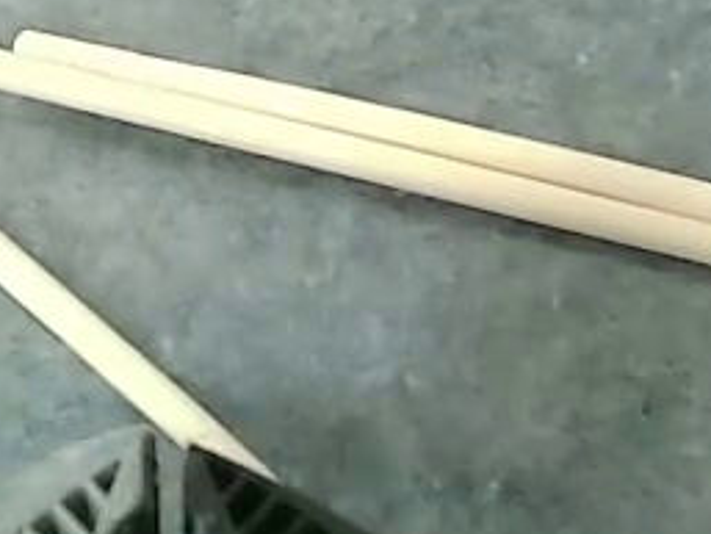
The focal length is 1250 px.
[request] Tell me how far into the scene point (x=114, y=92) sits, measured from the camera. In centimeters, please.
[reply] approx. 17.5 centimeters
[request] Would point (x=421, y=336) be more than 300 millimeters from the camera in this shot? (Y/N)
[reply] N
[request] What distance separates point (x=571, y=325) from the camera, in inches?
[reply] approx. 6.8 inches
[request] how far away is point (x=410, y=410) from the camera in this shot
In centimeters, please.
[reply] approx. 16.7 centimeters
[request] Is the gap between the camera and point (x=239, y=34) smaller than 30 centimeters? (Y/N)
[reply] Y
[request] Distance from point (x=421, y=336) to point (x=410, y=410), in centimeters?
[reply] approx. 1.1 centimeters
